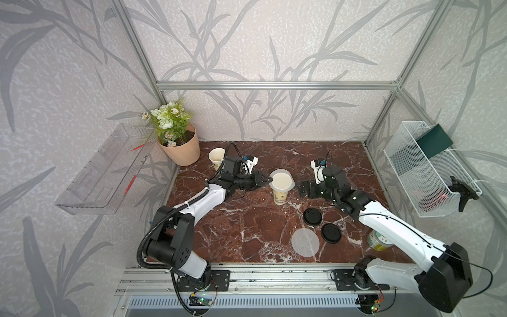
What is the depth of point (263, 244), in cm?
84.1
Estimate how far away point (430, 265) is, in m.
0.414
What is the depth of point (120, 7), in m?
0.711
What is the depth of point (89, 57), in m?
0.629
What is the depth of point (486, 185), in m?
0.595
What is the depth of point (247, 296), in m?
0.725
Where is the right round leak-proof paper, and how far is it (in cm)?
(305, 242), 84.7 cm
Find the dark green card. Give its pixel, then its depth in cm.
(434, 141), 73.0 cm
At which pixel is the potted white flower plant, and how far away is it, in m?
(177, 136), 1.038 m
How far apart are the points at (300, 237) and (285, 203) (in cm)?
17.1
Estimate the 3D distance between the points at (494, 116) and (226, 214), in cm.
102.0
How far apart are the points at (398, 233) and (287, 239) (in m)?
0.483
